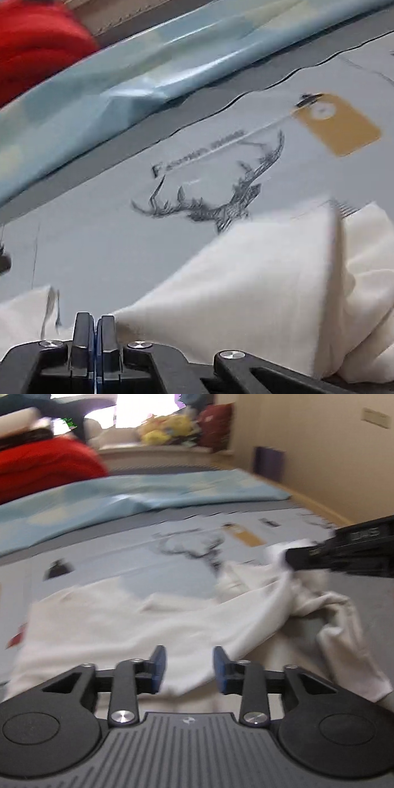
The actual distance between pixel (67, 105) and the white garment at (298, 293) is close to 67.5 cm.
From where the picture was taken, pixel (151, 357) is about 9.3 cm away.
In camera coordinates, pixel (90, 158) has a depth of 62.3 cm.
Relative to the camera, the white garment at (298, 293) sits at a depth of 18.2 cm.
